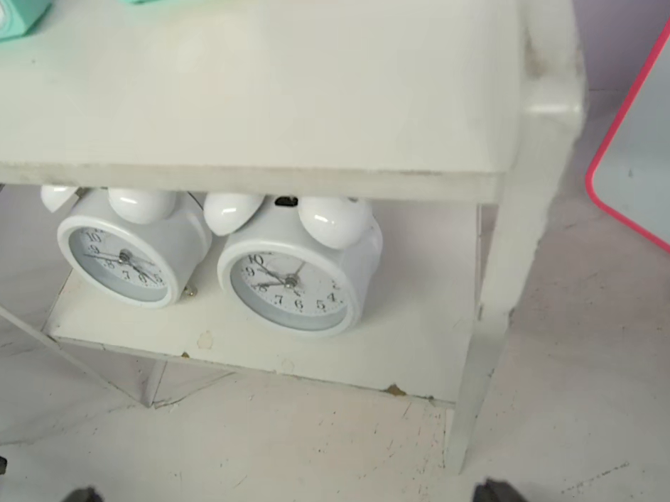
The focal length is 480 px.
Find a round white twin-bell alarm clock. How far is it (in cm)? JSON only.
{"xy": [133, 238], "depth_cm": 26.3}
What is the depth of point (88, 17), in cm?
20.9
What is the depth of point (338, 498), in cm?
39.1
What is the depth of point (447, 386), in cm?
26.0
